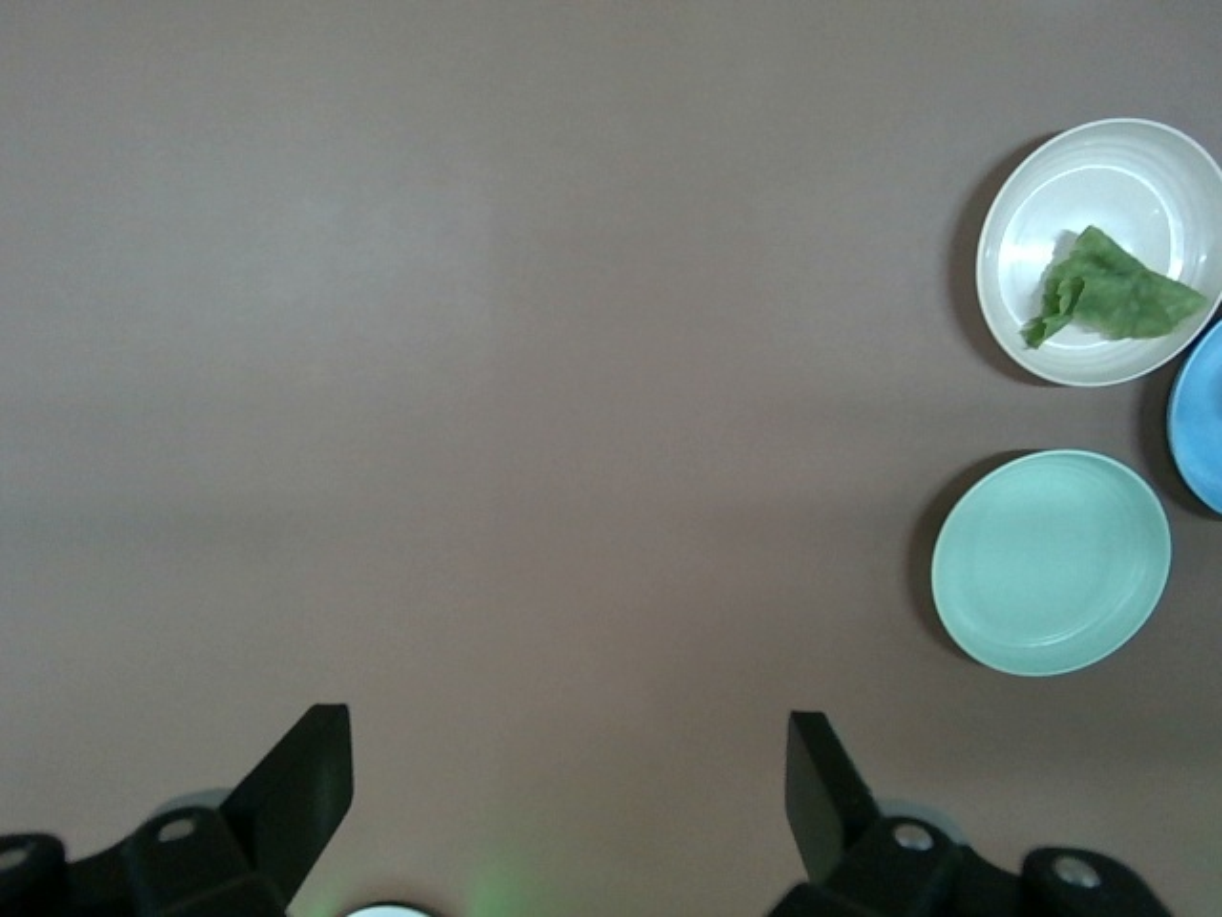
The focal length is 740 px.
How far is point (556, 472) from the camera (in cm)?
61.9
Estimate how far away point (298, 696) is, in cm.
66.3
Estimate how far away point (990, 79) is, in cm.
55.7
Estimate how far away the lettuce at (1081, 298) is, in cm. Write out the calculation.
Real size ≈ 9.5 cm
Edges: (1043, 274), (1144, 339)
Apparent size = √((1144 − 1043)² + (339 − 274)²) = 120 px
Distance = focal length × real size ÷ apparent size = 740 × 9.5 ÷ 120 = 58.6 cm
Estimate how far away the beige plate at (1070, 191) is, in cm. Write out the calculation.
Real size ≈ 19.8 cm
Edges: (1098, 121), (1098, 386)
Apparent size = 386 − 121 = 265 px
Distance = focal length × real size ÷ apparent size = 740 × 19.8 ÷ 265 = 55.3 cm
